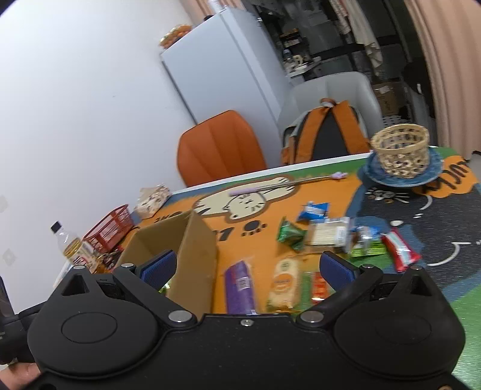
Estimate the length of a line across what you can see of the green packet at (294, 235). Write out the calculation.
Physical size ≈ 4.4 cm
Edge pixels: (279, 227), (303, 241)
Size in the image = √((303 - 279)² + (241 - 227)²) = 28 px
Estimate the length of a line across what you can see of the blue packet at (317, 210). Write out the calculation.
Physical size ≈ 4.5 cm
Edge pixels: (301, 211), (327, 210)
Size in the image = √((327 - 301)² + (211 - 210)²) = 26 px
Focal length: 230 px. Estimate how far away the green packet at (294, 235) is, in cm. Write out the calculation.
Distance = focal length × physical size / size in the image = 230 × 4.4 / 28 = 36.1 cm
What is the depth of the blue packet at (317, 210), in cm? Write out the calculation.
Distance = focal length × physical size / size in the image = 230 × 4.5 / 26 = 39.8 cm
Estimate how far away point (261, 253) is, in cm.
37.8
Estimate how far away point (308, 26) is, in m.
2.384
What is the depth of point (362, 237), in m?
0.266
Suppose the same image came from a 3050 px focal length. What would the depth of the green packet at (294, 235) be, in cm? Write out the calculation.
Distance = focal length × physical size / size in the image = 3050 × 4.4 / 28 = 479.3 cm
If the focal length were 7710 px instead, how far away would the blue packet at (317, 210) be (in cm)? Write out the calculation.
Distance = focal length × physical size / size in the image = 7710 × 4.5 / 26 = 1334.4 cm
